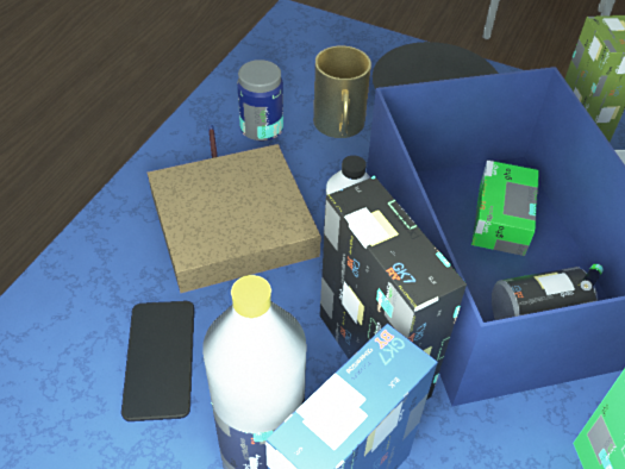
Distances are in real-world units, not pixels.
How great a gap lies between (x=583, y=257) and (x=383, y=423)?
0.500 metres

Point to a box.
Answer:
(506,208)

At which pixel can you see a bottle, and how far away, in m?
(252, 380), 0.589 m

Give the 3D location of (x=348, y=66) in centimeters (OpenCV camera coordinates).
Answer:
(5.6, -26.3, 112.6)

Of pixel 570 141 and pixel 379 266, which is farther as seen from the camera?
pixel 570 141

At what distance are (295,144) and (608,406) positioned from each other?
1.981 feet

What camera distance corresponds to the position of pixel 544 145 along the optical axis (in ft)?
3.436

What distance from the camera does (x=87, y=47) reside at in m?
2.586

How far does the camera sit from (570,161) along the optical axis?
38.67 inches

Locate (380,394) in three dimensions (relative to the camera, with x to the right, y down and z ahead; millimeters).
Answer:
(59, 138, 624)

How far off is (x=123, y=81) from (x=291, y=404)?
204.3 centimetres

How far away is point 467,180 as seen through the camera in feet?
3.539

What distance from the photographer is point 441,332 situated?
72.7 cm

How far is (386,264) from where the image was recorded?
2.261 feet

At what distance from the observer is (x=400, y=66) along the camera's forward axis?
1244 mm

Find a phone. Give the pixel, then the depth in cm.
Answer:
[158, 362], 86.3 cm

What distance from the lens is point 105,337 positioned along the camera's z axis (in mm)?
893

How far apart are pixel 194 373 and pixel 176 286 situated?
131 mm
